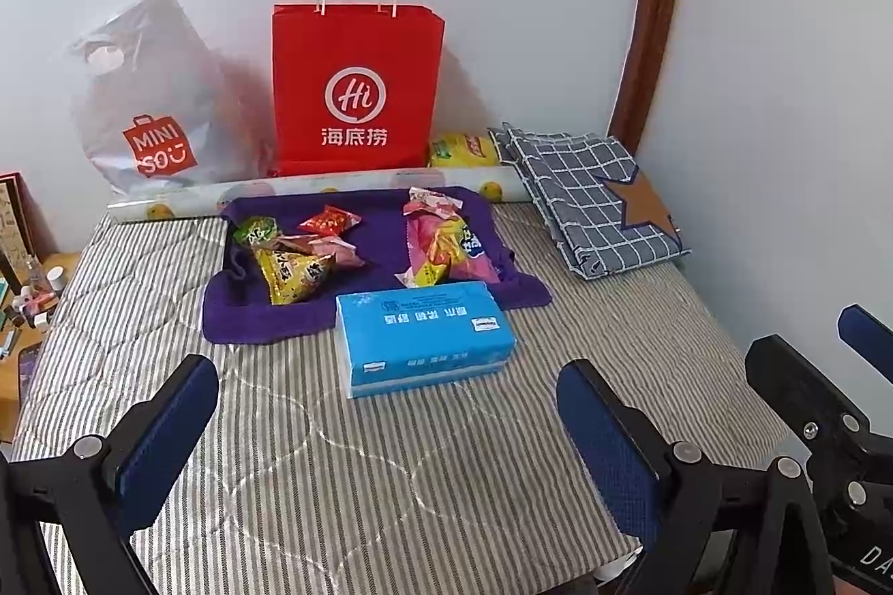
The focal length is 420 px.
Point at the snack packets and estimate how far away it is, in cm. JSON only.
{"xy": [292, 266], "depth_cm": 43.7}
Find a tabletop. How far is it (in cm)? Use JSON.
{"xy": [312, 495], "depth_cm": 29.4}
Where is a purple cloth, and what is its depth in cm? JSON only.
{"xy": [258, 317], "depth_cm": 39.9}
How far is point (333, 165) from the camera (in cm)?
62.4
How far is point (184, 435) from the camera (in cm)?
8.5
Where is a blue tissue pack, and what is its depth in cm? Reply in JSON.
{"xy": [425, 338], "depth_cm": 36.4}
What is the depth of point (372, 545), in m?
0.264
